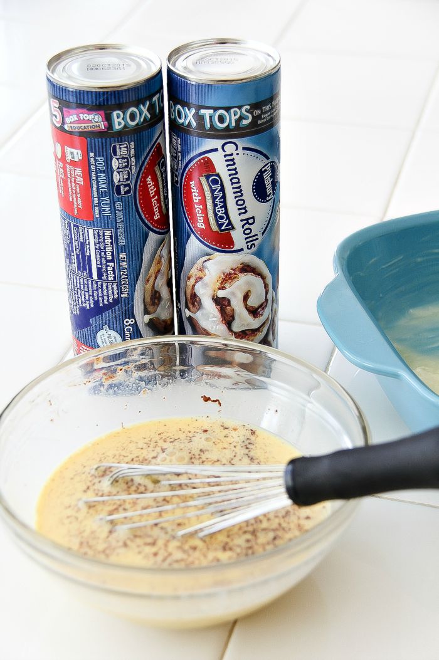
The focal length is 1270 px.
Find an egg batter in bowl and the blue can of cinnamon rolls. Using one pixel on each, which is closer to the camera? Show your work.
Egg batter in bowl: pixel (161, 536), depth ≈ 65.8 cm
Blue can of cinnamon rolls: pixel (113, 192), depth ≈ 73.3 cm
Compare the depths: 65.8 < 73.3
Closer: egg batter in bowl
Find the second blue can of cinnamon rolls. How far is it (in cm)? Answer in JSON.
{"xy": [226, 187], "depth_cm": 73.4}
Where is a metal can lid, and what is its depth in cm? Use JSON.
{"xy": [102, 67], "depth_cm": 72.8}
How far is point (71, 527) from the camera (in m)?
0.670
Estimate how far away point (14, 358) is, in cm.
84.5
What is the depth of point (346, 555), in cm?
70.0
